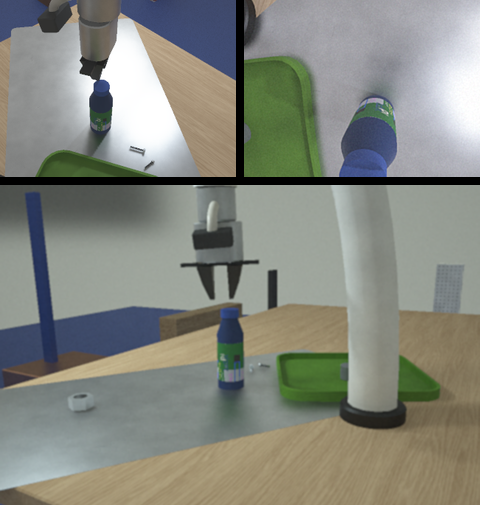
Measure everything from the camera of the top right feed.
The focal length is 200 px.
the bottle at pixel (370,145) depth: 12.9 centimeters
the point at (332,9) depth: 22.7 centimeters
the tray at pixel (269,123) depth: 26.5 centimeters
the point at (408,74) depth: 23.0 centimeters
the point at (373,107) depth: 18.9 centimeters
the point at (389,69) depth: 23.2 centimeters
